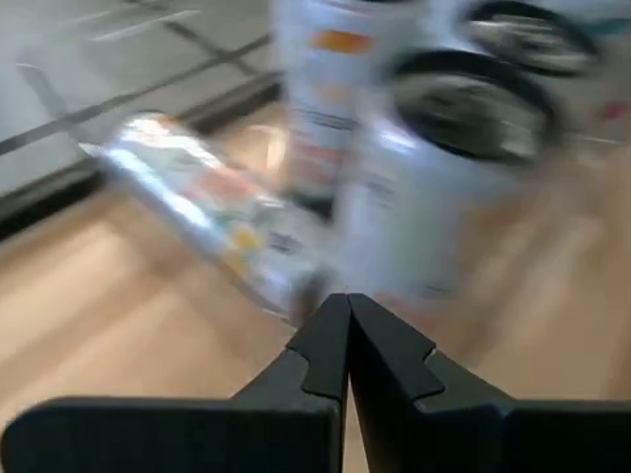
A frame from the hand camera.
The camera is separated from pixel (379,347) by 7.5 centimeters.
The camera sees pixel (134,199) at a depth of 29.4 centimeters.
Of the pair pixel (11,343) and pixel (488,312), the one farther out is pixel (488,312).
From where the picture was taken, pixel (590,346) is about 25.5 centimeters away.
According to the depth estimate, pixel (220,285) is 25.7 centimeters from the camera.
